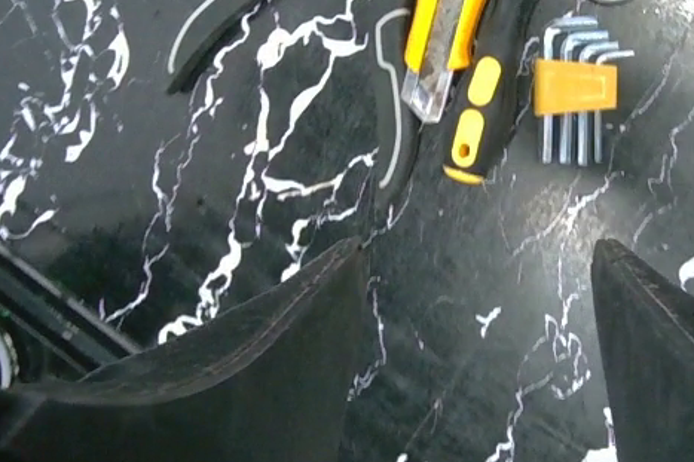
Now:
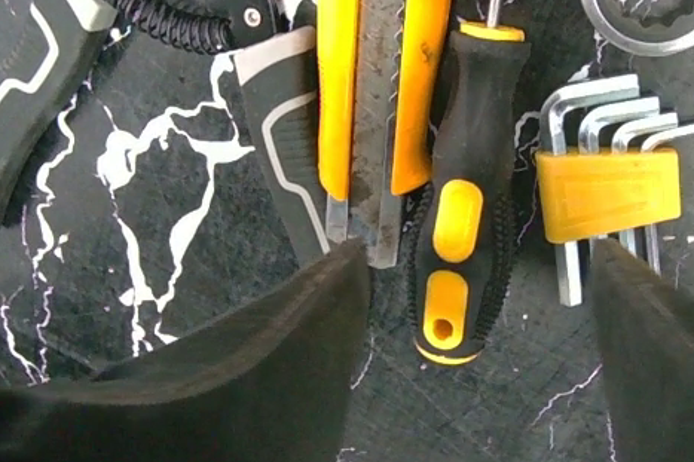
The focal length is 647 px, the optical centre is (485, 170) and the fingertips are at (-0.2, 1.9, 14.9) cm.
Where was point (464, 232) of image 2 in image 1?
[487, 86]
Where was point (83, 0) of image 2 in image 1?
out of view
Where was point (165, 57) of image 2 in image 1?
out of view
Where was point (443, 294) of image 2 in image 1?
[468, 126]
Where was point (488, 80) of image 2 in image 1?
[516, 2]
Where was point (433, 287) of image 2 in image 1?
[463, 121]
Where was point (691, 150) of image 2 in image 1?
[625, 69]
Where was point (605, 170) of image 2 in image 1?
[575, 69]
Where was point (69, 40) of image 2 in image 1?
out of view
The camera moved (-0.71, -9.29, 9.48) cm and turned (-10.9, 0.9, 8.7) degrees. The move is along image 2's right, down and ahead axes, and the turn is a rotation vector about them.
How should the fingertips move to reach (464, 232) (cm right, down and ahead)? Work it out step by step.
In image 1: (487, 86)
Lens distortion: small
Without the rotation = (487, 86) rotated by (10.9, -0.9, -8.7) degrees = (454, -42)
Parallax in y = -42 - 232 = -274 px
Pixels from centre = -42 - 170 = -212 px
Depth = (focal length · move down - pixels from centre · move ahead) / parallax = (647 · (-9.29) - (-212) · 9.48) / (-274) = (-6010.63 - (-2009.76)) / (-274) = -4000.87 / (-274) = 14.6 cm
Right of the camera = (x - centre x) · depth / focal length = (464 - 485) · 14.6 / 647 = -0.5 cm
Down from the camera = (y - centre y) · depth / focal length = (232 - 170) · 14.6 / 647 = 1.4 cm
From the fingertips = (right, down, depth) - fingertips = (-0.5, 1.4, 14.6) - (-0.2, 1.9, 14.9) = (-0.3, -0.5, -0.3) cm
Between the fingers? yes
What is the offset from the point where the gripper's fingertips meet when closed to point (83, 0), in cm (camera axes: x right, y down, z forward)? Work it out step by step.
In image 1: out of view, so can't triangulate
Depth ≈ 15.9 cm
Right of the camera = (x - centre x) · depth / focal length = (83 - 485) · 15.9 / 647 = -9.9 cm
Down from the camera = (y - centre y) · depth / focal length = (0 - 170) · 15.9 / 647 = -4.2 cm
From the fingertips = (right, down, depth) - fingertips = (-9.9, -4.2, 15.9) - (-0.2, 1.9, 14.9) = (-9.7, -6.1, 1.0) cm
Between the fingers? no
